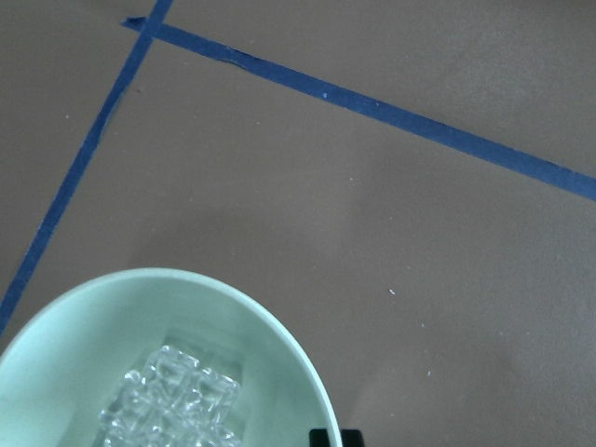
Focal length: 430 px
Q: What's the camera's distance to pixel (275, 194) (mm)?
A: 227 mm
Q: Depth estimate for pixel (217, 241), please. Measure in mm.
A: 228 mm
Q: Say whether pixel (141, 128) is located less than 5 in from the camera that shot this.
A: Nope
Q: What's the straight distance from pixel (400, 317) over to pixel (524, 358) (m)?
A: 0.06 m
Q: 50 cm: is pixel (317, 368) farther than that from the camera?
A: Nope
